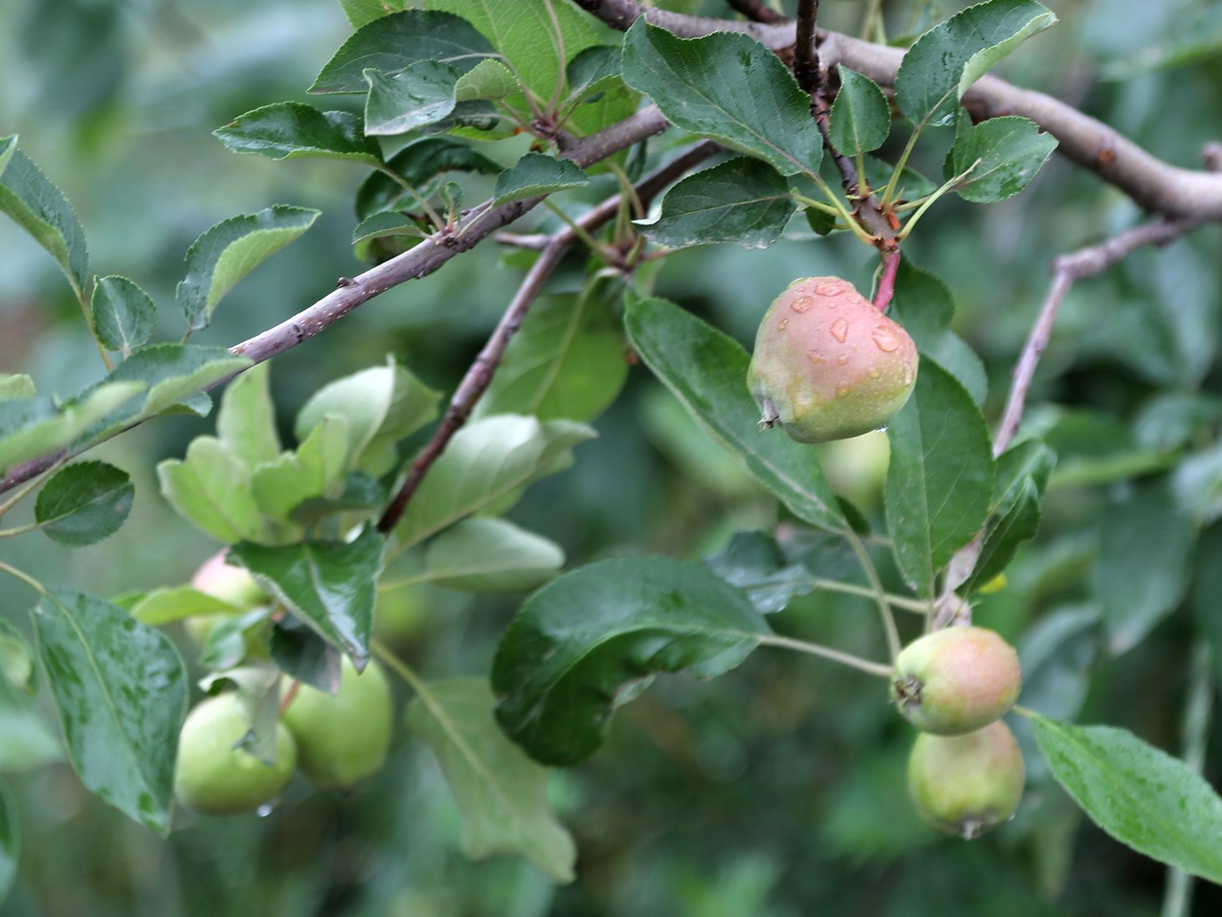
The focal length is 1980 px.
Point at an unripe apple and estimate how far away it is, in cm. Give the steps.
Location: (830, 363)
Opposite edges: (760, 318), (899, 407)
Size in pixels = √((899 − 760)² + (407 − 318)²) = 165 px
Real size ≈ 3.7 cm
Distance = focal length × real size ÷ size in pixels = 1980 × 3.7 ÷ 165 = 44.4 cm
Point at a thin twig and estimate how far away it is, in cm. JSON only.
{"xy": [315, 316], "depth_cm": 43.7}
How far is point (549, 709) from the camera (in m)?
0.50
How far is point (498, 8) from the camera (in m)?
0.47
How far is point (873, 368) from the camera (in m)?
0.44
